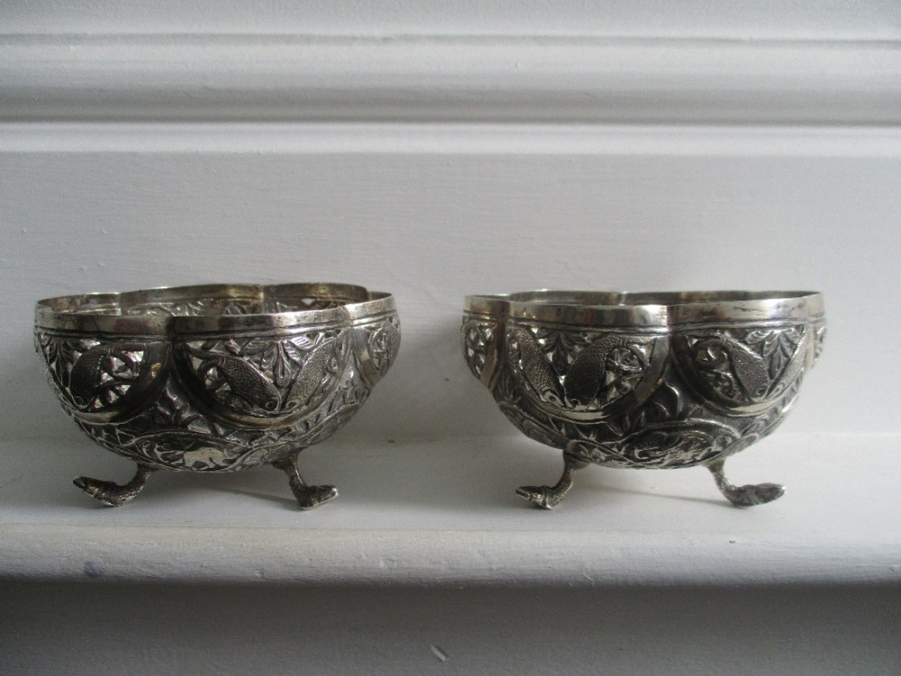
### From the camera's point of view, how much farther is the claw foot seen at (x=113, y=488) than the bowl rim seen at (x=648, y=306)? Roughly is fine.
3cm.

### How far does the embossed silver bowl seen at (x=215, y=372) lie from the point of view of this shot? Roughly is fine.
About 19cm from the camera.

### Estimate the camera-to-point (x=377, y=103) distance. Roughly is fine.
Maybe 27cm.

